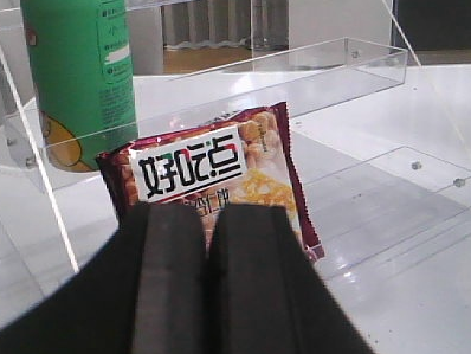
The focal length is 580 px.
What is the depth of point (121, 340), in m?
0.07
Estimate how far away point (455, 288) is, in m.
0.41
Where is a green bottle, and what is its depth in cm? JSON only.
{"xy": [73, 0], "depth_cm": 35.2}
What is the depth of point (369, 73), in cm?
52.1
